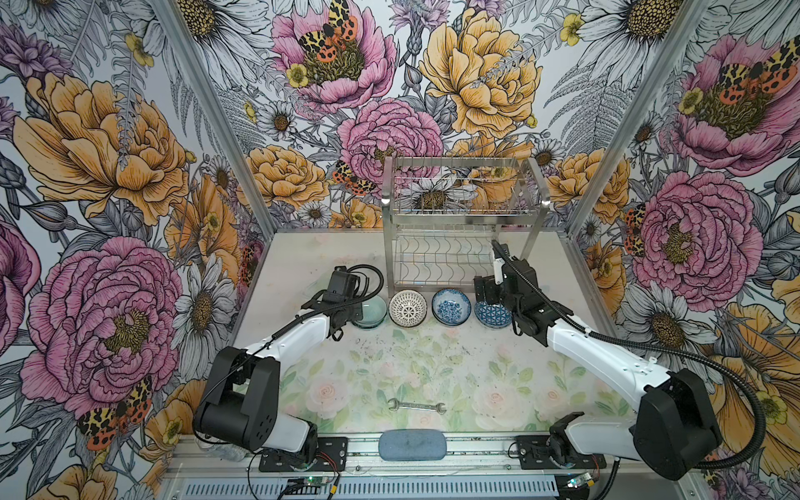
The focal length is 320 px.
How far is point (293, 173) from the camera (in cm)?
106.4
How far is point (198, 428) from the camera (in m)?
0.44
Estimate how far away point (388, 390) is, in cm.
84.9
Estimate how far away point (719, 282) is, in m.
0.69
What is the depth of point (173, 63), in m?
0.75
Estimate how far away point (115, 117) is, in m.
0.60
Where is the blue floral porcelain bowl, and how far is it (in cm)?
(451, 306), 98.0 cm
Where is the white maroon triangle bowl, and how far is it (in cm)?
(408, 308), 97.4 cm
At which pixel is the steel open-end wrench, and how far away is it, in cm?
(396, 404), 82.1 cm
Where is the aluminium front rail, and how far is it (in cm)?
(467, 456), 76.9 cm
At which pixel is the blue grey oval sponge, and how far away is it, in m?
(393, 445), 0.740 m
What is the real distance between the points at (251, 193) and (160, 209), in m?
0.39
